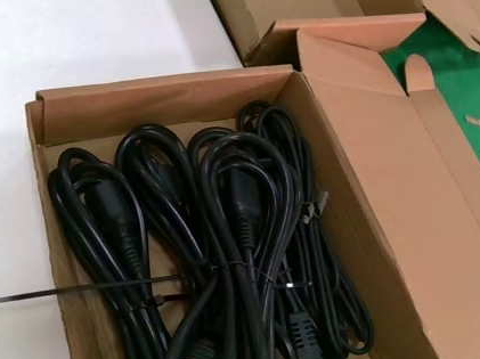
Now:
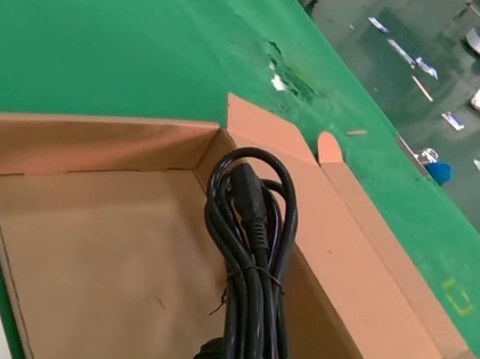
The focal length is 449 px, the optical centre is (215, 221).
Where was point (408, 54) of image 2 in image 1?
out of view
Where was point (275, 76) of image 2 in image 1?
out of view
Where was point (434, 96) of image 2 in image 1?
out of view
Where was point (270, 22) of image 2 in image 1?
out of view
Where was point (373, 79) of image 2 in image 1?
out of view
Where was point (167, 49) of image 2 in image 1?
out of view
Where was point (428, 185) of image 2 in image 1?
out of view
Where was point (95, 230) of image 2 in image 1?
out of view
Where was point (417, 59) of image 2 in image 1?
out of view
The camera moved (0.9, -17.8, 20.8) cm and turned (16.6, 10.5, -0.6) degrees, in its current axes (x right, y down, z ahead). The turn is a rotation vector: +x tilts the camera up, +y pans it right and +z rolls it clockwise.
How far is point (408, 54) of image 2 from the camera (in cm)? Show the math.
Match in image 1: out of view, so can't triangulate
Depth by eye ≈ 348.8 cm
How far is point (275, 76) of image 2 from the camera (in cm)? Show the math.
Match in image 1: out of view, so can't triangulate
Depth by eye ≈ 56.7 cm
